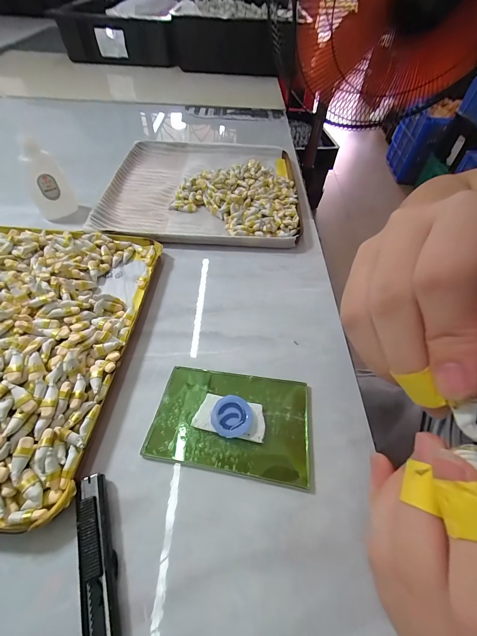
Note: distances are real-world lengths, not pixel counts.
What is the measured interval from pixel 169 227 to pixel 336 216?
6.228ft

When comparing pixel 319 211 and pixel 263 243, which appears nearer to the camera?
pixel 263 243

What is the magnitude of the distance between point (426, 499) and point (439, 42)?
2.884 ft

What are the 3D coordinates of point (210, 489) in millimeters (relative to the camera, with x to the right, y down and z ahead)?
(-17, 104, 163)

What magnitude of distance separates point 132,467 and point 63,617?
2.65 inches

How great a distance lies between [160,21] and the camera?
2.092 ft

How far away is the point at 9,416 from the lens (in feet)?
0.523

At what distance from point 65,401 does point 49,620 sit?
104 millimetres

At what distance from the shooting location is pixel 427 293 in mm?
94

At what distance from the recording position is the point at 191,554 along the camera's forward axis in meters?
0.144

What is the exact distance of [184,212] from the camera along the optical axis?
1.106 feet

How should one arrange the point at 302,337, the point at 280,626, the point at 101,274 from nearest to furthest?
the point at 280,626
the point at 302,337
the point at 101,274

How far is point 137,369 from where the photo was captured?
0.208m

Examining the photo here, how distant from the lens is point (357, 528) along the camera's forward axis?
156 mm

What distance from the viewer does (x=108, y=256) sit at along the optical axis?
270 mm

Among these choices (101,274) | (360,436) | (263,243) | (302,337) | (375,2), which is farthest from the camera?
(375,2)

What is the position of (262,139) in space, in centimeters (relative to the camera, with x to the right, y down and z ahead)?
(4.6, -35.7, 55.1)

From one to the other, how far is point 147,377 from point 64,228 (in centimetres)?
22.7

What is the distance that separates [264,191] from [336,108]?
0.850 metres

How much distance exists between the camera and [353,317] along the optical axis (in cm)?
12.0

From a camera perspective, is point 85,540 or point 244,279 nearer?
point 85,540

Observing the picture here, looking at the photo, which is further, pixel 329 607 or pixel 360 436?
pixel 360 436

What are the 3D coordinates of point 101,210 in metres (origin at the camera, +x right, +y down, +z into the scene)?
(-0.160, -0.126, 0.315)
